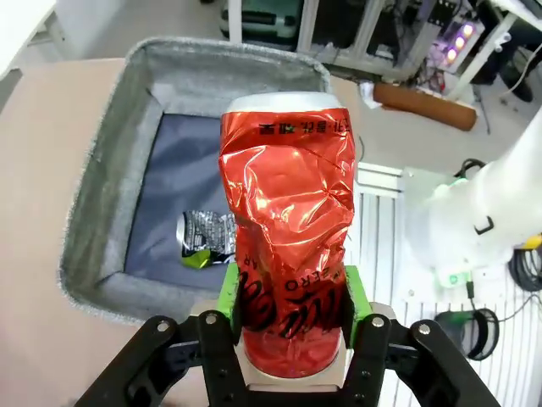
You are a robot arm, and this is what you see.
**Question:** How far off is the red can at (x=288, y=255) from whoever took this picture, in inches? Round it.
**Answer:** 5

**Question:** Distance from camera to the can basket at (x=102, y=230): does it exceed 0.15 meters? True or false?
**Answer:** true

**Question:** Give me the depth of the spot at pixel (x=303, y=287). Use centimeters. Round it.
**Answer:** 12

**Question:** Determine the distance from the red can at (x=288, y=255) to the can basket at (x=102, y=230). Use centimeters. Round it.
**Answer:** 25

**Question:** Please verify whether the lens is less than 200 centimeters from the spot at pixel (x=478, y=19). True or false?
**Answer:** true

